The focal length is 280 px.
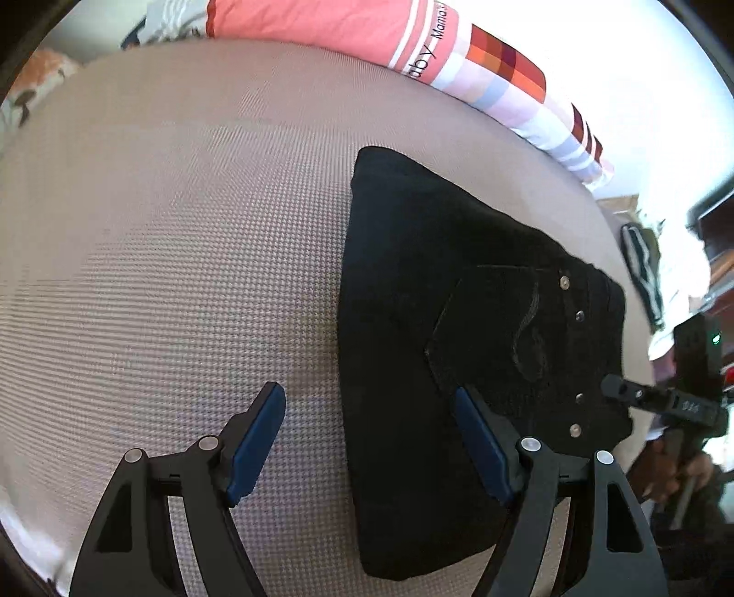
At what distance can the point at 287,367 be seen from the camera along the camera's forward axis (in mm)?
125

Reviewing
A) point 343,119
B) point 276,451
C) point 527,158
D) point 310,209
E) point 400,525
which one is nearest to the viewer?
point 400,525

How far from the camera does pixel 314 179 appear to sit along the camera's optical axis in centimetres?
17.2

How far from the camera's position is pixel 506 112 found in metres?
0.355

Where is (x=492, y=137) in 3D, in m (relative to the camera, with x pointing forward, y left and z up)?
(0.335, -0.187, 0.257)

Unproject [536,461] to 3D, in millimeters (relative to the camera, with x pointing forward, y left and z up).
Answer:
(56, -44, -40)

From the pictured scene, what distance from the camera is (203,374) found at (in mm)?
109

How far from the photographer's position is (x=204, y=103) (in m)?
0.164

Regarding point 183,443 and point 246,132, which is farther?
point 246,132

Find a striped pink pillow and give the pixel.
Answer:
(367, 32)

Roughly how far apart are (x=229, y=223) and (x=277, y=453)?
0.121 m

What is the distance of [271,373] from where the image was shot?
4.78 inches

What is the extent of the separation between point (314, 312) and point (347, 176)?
0.106 metres

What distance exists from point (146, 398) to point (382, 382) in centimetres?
10.8

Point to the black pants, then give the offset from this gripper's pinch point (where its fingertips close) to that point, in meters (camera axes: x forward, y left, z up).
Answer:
[458,331], offset (-0.006, -0.042, 0.025)

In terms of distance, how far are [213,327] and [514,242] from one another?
6.22 inches

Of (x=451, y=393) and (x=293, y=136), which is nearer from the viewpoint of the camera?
(x=451, y=393)

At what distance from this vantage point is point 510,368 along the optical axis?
12.4 cm

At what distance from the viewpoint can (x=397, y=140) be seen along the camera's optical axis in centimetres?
22.6
